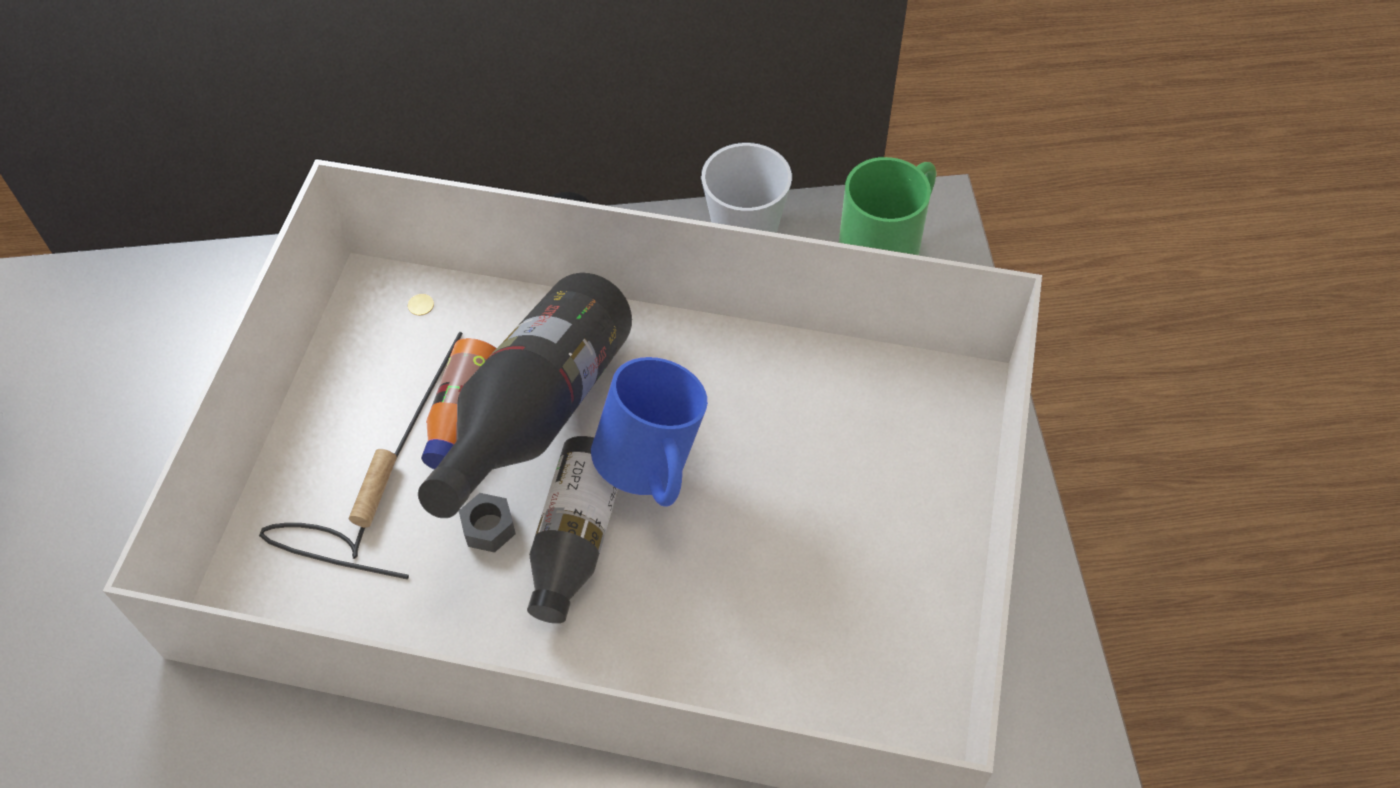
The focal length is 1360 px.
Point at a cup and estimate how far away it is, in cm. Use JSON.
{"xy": [746, 186], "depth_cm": 122.1}
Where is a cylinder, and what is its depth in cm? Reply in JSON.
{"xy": [372, 488], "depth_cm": 106.8}
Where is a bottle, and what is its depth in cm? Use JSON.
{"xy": [530, 386], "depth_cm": 96.4}
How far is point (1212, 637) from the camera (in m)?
1.710
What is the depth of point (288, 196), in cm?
165.8
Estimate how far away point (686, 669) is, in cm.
100.6
